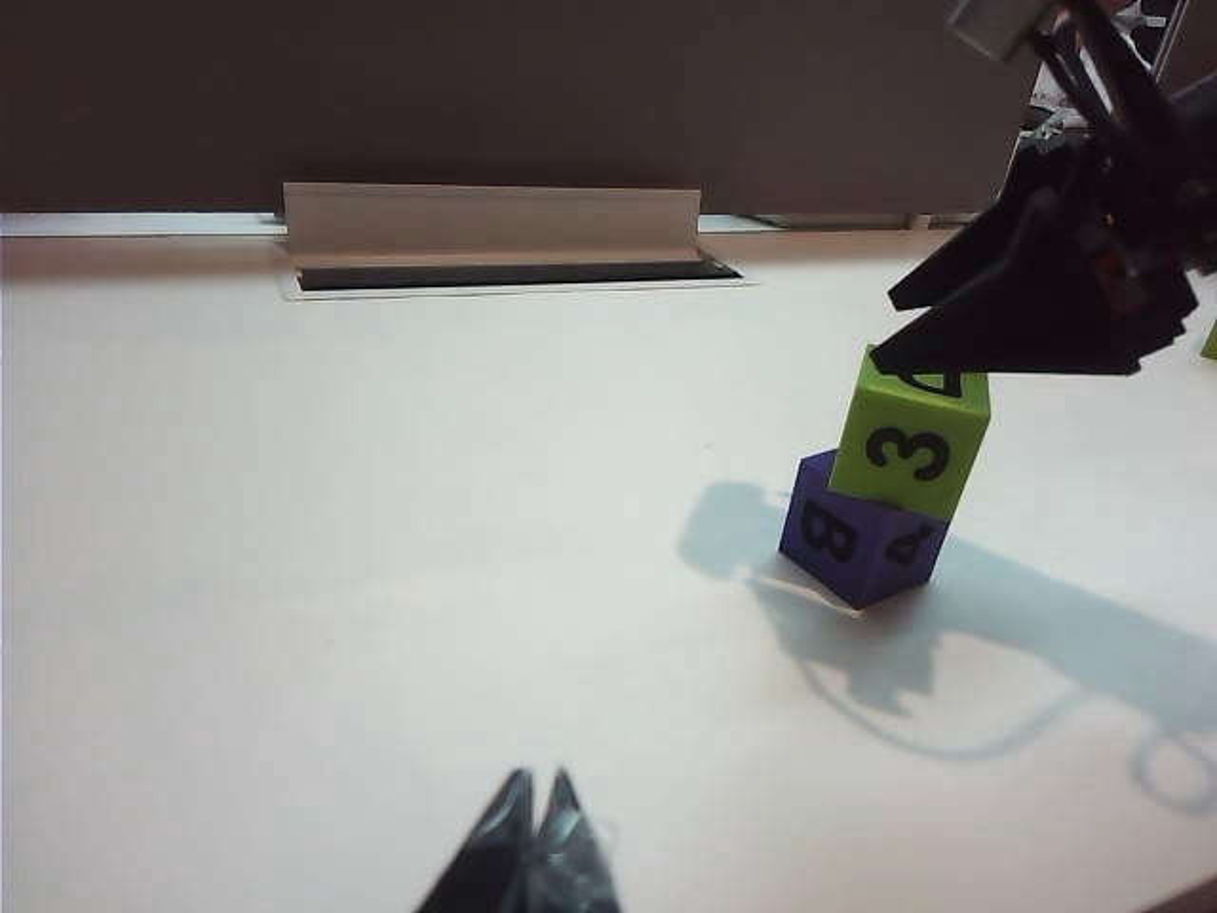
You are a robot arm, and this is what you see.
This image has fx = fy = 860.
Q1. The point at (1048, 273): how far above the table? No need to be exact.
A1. It's 159 millimeters up.

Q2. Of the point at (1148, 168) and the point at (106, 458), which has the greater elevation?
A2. It's the point at (1148, 168).

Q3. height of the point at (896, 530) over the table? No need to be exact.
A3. It's 40 millimeters up.

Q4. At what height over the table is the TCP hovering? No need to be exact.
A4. The drop is 153 millimeters.

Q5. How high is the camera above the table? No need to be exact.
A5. The camera is at 233 millimeters.

